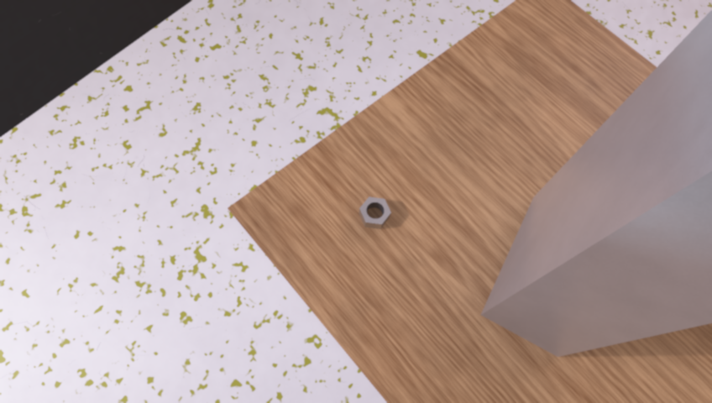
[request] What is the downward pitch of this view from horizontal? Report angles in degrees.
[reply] 67 degrees
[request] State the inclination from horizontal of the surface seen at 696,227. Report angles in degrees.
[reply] 90 degrees
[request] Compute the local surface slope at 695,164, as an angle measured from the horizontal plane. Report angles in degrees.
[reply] 90 degrees
